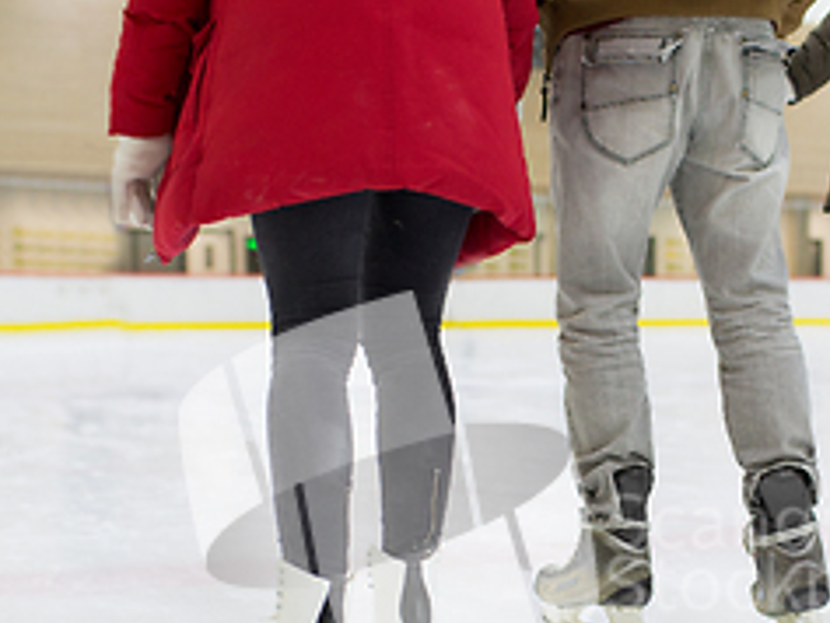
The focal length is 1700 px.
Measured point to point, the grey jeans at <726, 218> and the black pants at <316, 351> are 0.81 metres apart.
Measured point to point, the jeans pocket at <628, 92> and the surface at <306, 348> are 0.73 metres apart.
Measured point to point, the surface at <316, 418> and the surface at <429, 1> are 0.60 metres apart.
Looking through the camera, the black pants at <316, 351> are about 2.38 metres away.
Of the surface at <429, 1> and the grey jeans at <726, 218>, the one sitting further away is the grey jeans at <726, 218>.
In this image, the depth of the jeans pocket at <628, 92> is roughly 2.74 metres.
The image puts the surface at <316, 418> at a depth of 2.40 metres.
